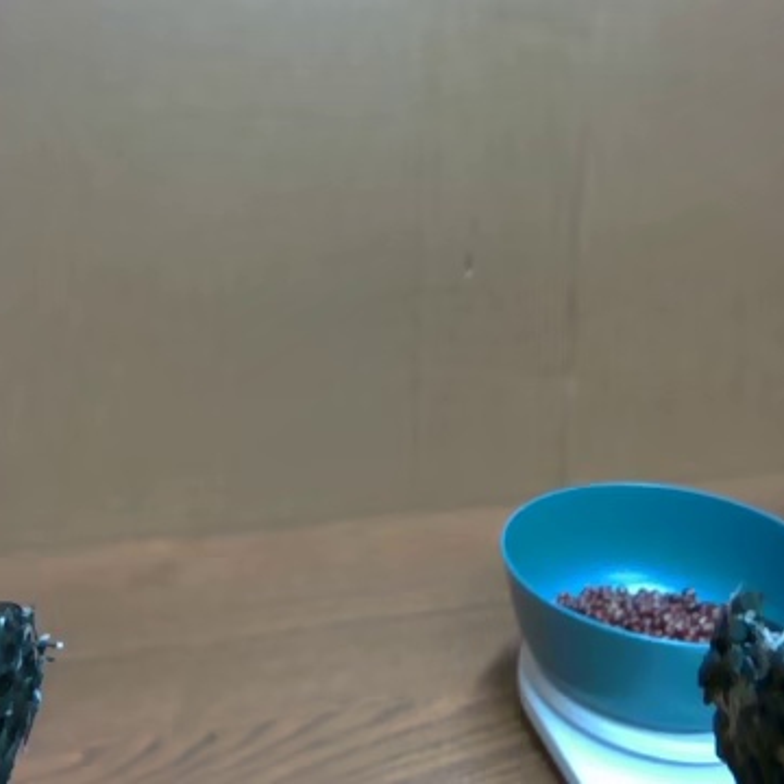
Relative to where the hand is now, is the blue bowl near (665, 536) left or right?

Right.

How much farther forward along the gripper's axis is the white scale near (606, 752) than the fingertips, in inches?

6.3 inches.

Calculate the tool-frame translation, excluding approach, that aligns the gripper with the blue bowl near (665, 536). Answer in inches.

Right: 7.0 inches, down: 8.0 inches.

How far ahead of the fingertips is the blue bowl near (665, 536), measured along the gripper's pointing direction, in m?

0.289 metres.

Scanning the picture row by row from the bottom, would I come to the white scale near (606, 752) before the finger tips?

Yes.

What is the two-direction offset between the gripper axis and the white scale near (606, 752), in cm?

Right: 10.9 centimetres, down: 23.6 centimetres.

